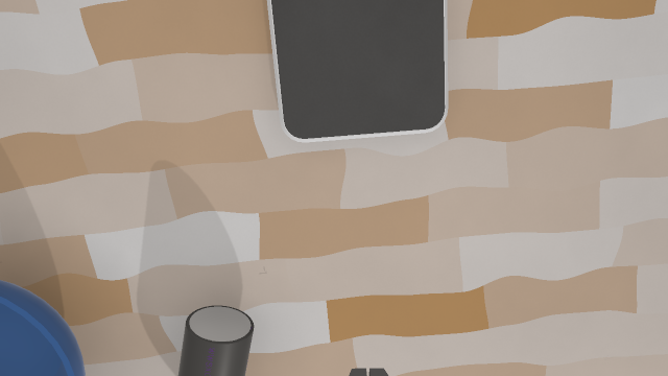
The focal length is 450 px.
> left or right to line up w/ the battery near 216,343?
Left!
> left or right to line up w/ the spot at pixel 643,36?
Right!
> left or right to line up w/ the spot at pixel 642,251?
Right!
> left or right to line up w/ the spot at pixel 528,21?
Right!
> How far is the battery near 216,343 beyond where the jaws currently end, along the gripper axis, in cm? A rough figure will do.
About 7 cm along the axis.
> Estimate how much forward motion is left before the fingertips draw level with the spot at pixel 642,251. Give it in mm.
It's 107 mm.
